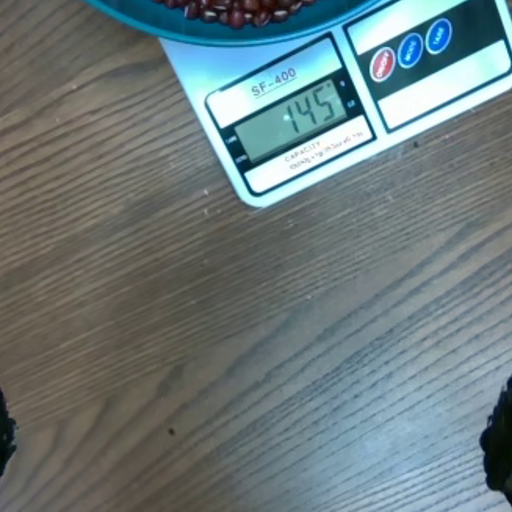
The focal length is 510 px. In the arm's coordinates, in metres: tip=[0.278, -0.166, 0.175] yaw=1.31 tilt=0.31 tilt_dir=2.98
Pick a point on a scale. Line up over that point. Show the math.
Scale: at (307, 102)
Going straight down, the gripper lands at: (268, 244)
Error right in the image ≈ 0.018 m
Error up in the image ≈ 0.074 m
Image right, in the arm's axes = (cos(yaw), sin(yaw)) = (cos(1.31), sin(1.31)) = (0.258, 0.966)
Image up, in the arm's axes = (-sin(yaw), cos(yaw)) = (-0.966, 0.258)
Move = error right × image right + error up × image up = 0.018 × (0.258, 0.966) + 0.074 × (-0.966, 0.258) = (-0.067, 0.036) m
Goal = tip + move = (0.278, -0.166) + (-0.067, 0.036) = (0.211, -0.130) m
Distance to move = √((-0.067)² + 0.036²) = 0.076 m
Lined up before the move (within 0.02 m)? 0.076 ≥ 0.02, so no
